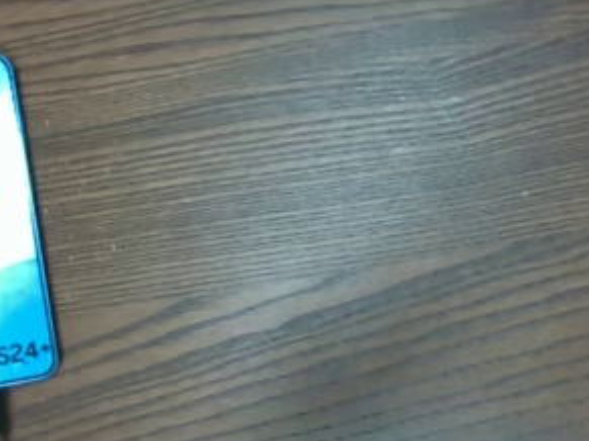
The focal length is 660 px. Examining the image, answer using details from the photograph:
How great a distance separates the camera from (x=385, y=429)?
30.3 centimetres

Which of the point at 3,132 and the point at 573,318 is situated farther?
the point at 3,132

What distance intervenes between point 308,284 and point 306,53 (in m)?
0.109

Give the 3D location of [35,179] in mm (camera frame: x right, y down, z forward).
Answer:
(-128, -20, 326)

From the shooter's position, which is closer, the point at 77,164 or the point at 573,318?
the point at 573,318

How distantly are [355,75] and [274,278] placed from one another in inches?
4.04

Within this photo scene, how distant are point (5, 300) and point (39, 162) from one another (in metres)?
0.069

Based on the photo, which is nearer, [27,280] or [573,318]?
[573,318]

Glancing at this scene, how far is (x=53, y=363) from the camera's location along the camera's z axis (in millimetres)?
316

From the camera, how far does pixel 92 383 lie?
0.318 meters

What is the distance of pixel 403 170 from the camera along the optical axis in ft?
1.011

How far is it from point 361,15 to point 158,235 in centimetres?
14.2

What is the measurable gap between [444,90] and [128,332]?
0.190 m

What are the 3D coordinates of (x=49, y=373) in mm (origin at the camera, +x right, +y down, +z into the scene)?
(-119, 74, 315)

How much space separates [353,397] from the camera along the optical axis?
305 millimetres

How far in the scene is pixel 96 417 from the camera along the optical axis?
31.7 cm

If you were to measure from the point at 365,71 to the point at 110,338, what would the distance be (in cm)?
17.7

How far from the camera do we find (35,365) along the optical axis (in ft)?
1.028

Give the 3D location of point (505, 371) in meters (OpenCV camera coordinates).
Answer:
(0.097, 0.070, 0.299)

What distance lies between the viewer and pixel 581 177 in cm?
30.0

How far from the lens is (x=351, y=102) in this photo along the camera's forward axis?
1.025 feet
